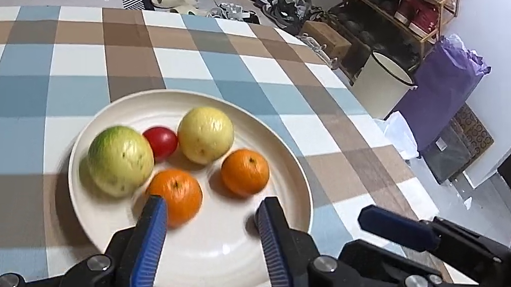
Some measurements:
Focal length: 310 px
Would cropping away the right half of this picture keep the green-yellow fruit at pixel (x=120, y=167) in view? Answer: Yes.
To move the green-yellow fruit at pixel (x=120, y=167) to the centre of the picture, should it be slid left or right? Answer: Right.
